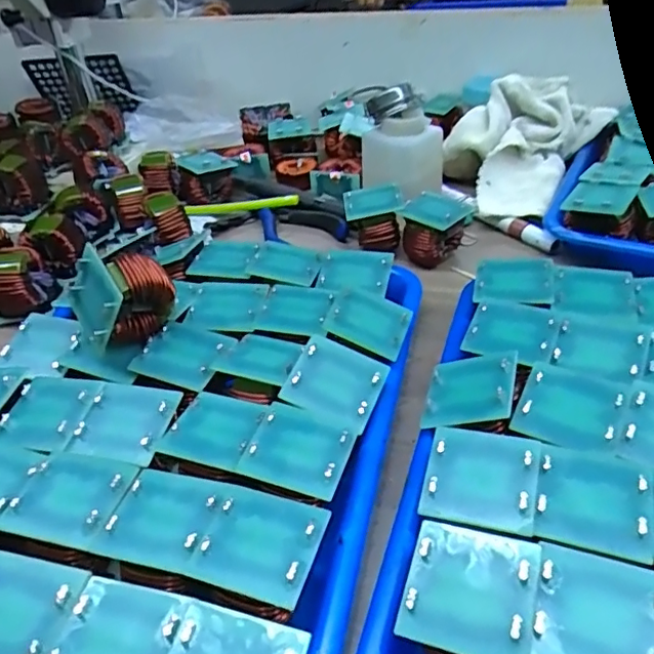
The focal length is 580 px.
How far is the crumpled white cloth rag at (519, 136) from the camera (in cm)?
54.1
